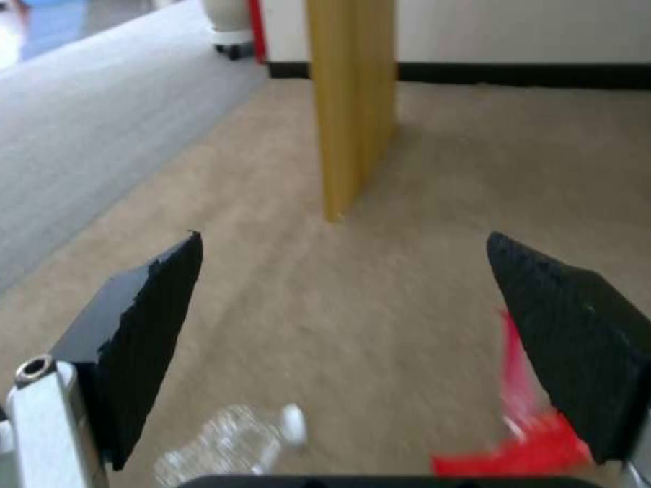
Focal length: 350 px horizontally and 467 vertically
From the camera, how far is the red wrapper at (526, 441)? Roughly 34.1 cm from the viewpoint.
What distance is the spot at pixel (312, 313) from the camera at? It's 52.6 cm away.
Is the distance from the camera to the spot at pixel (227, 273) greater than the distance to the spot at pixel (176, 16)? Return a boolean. false
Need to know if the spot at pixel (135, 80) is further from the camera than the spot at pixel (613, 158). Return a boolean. true
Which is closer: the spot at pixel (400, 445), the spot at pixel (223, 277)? Closer: the spot at pixel (400, 445)
